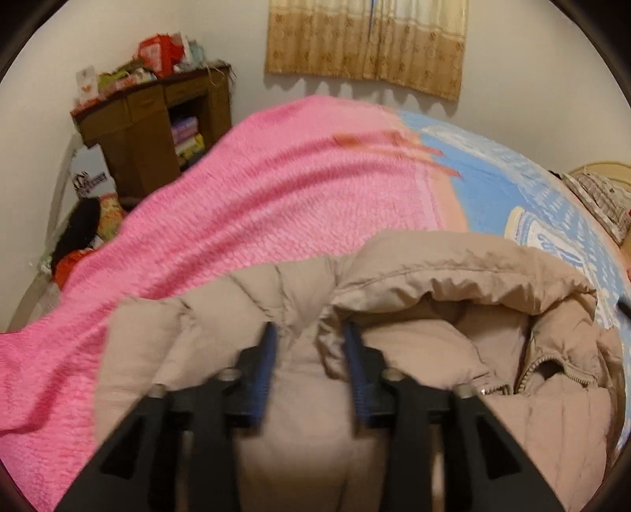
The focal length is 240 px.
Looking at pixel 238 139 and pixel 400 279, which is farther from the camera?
pixel 238 139

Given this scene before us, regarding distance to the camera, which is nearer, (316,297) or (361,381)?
(361,381)

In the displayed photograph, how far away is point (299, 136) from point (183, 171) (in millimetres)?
1364

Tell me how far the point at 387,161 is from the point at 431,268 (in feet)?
1.118

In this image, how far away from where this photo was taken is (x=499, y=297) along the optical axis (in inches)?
4.21

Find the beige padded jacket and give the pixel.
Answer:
(454, 343)

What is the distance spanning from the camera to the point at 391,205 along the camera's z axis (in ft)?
0.970

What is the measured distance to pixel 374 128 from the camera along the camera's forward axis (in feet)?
1.792

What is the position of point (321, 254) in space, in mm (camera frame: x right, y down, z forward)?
(12, -11, 223)

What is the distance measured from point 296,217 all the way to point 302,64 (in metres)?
1.779

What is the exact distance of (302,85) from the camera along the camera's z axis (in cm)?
148.9

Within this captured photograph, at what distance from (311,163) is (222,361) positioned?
29.4 cm

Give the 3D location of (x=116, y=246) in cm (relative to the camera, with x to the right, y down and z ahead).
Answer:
(-19.7, -2.0, 18.9)

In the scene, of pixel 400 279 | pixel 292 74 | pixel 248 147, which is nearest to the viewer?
pixel 400 279

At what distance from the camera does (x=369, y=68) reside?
48.26 inches

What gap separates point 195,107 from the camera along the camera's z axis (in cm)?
136.3

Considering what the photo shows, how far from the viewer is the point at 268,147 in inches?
15.63

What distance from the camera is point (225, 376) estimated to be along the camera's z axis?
0.077 meters
